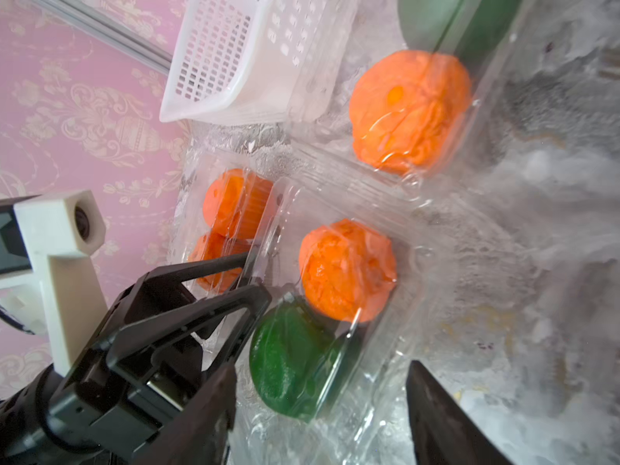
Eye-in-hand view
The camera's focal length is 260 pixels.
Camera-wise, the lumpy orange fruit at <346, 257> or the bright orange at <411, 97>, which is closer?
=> The bright orange.
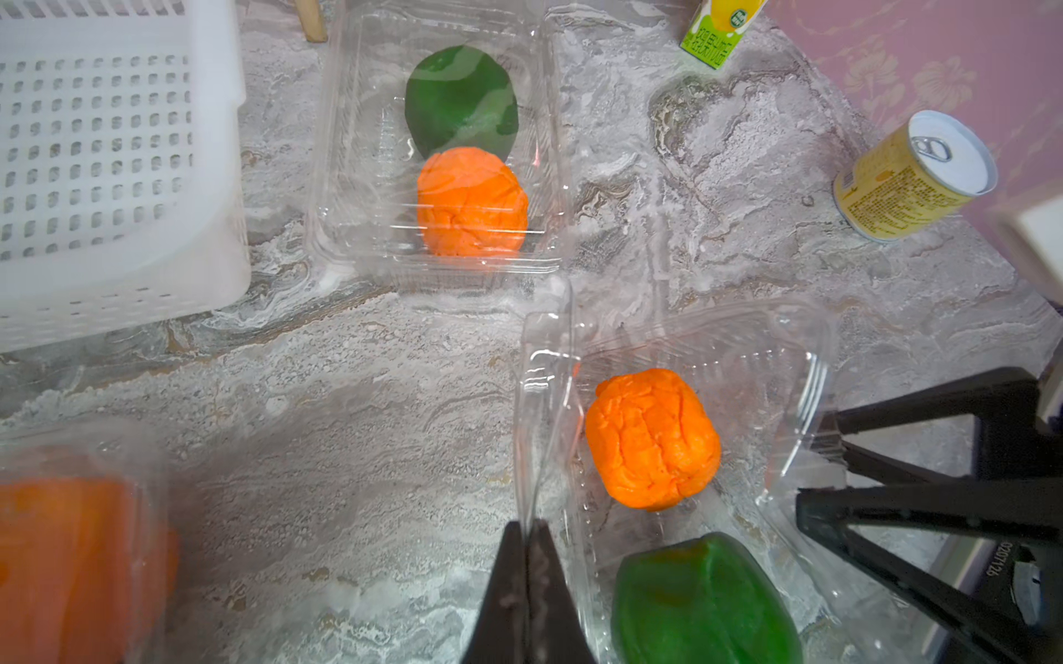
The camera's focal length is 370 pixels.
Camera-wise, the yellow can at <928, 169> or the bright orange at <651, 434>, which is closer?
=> The bright orange.
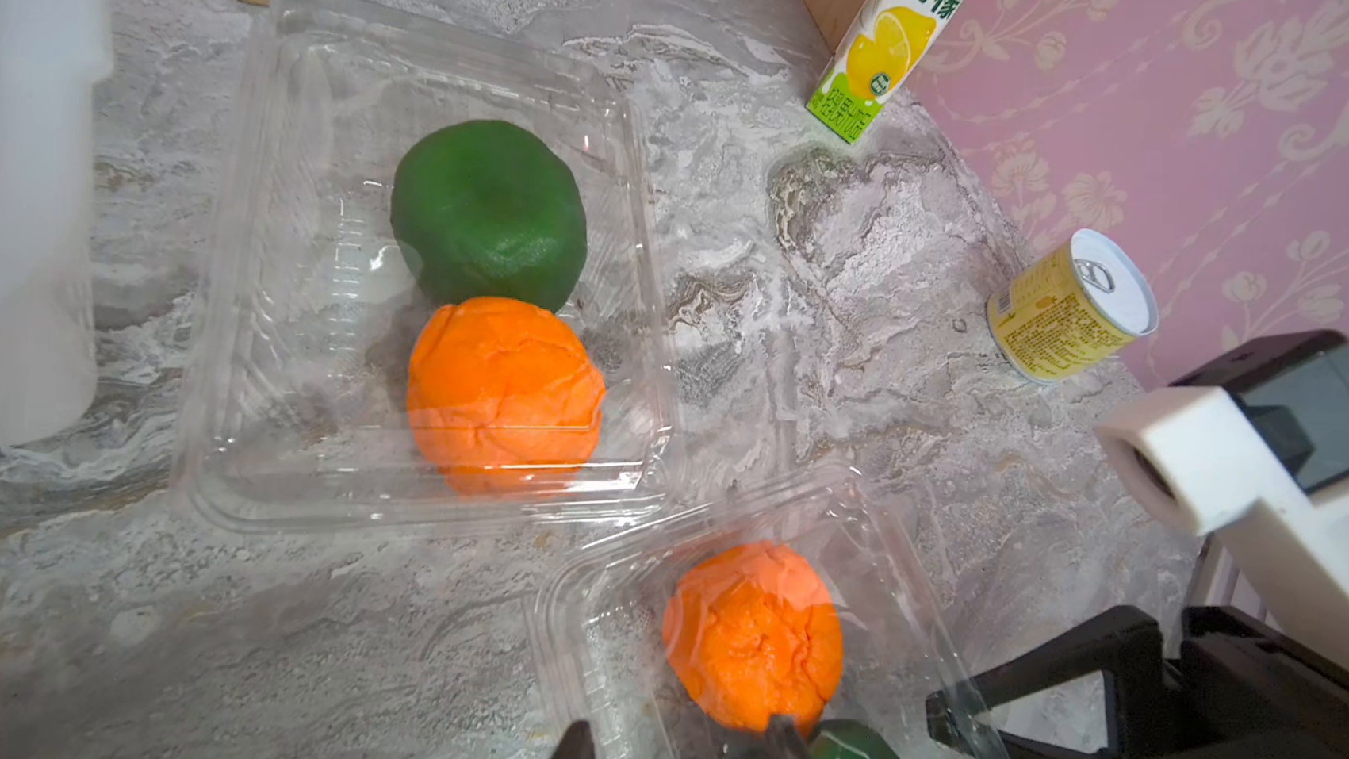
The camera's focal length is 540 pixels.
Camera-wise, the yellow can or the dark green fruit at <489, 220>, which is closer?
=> The dark green fruit.
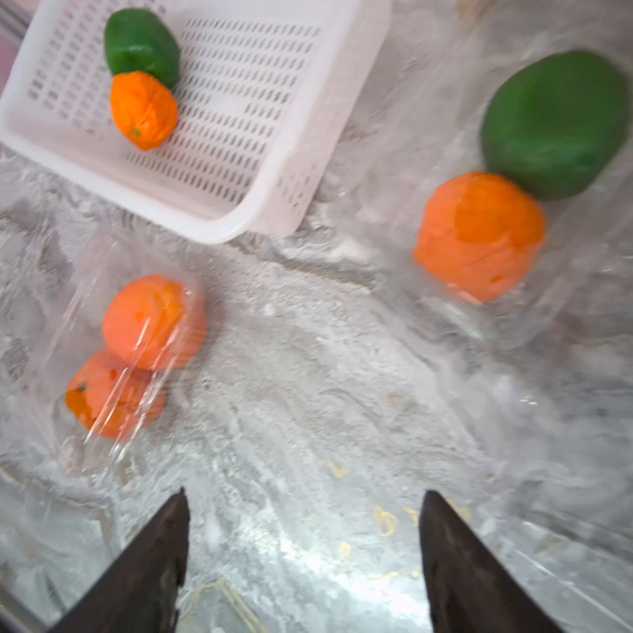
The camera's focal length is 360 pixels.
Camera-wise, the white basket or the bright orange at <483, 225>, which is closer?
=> The bright orange.
